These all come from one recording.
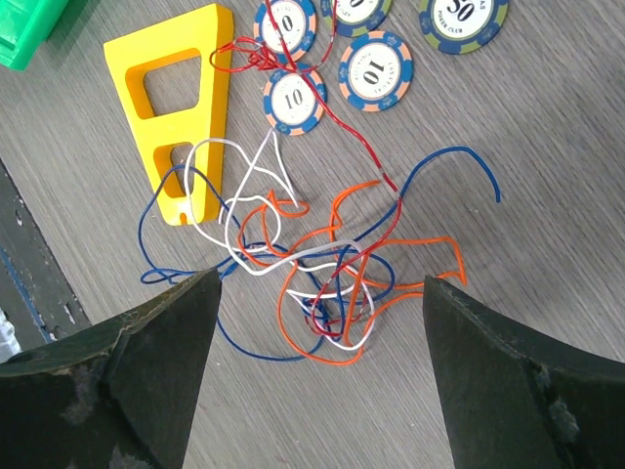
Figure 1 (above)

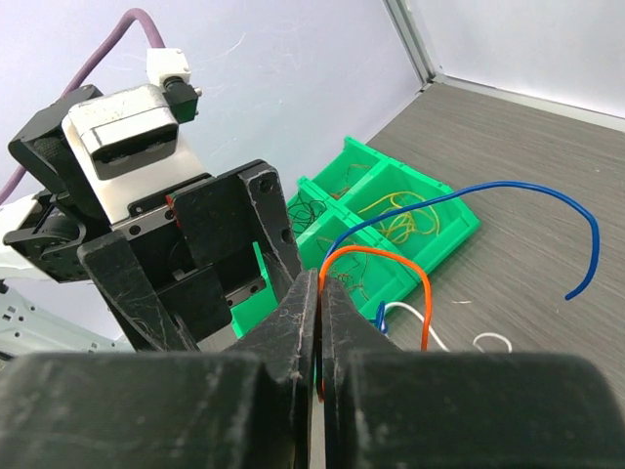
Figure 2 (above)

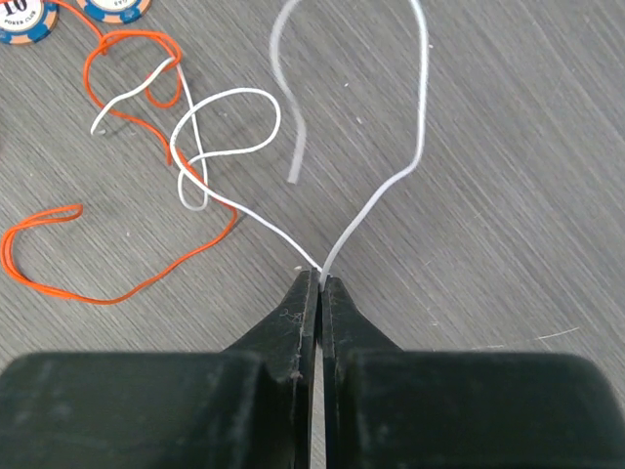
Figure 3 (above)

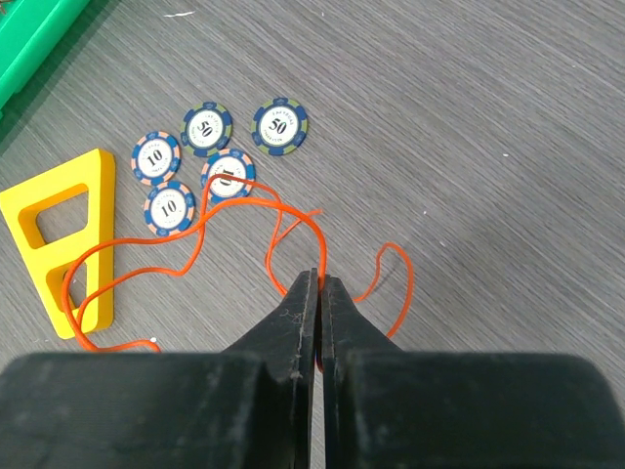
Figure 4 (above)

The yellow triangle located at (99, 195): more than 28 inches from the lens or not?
No.
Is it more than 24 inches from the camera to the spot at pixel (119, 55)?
No.
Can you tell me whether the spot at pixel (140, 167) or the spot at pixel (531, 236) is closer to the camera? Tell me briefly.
The spot at pixel (531, 236) is closer.
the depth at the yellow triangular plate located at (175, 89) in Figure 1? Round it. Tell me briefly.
The yellow triangular plate located at (175, 89) in Figure 1 sits about 11 inches away.
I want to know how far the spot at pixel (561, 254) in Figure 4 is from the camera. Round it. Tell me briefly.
I'd say 9 inches.
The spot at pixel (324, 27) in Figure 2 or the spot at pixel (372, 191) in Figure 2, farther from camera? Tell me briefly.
It's the spot at pixel (324, 27) in Figure 2.
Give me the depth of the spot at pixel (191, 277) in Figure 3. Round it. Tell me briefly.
Approximately 9 inches.
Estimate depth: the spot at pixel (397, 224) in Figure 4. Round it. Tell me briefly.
10 inches or so.
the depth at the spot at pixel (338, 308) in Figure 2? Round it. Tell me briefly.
Estimated at 4 inches.
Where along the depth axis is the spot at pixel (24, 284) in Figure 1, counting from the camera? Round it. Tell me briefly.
It's about 16 inches away.
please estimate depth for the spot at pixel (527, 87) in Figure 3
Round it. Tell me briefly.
It's 10 inches away.
